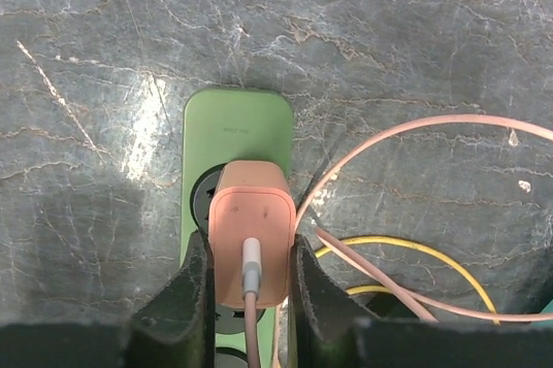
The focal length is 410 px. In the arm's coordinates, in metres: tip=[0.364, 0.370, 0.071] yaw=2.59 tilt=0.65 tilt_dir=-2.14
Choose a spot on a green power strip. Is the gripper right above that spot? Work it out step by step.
Green power strip: pixel (231, 125)
Spot straight below the gripper: (258, 243)
Gap right in the image: about -0.010 m
Gap up in the image: about 0.042 m
Image right, in the arm's axes = (cos(yaw), sin(yaw)) = (cos(2.59), sin(2.59)) = (-0.852, 0.524)
Image up, in the arm's axes = (-sin(yaw), cos(yaw)) = (-0.524, -0.852)
Move = gap right * image right + gap up * image up = -0.010 * (-0.852, 0.524) + 0.042 * (-0.524, -0.852) = (-0.013, -0.041) m
New position = tip + move = (0.364, 0.370) + (-0.013, -0.041) = (0.351, 0.329) m
Length of the move = sqrt((-0.013)^2 + (-0.041)^2) = 0.043 m
Lined up (within 0.02 m)? 0.043 >= 0.02, so no
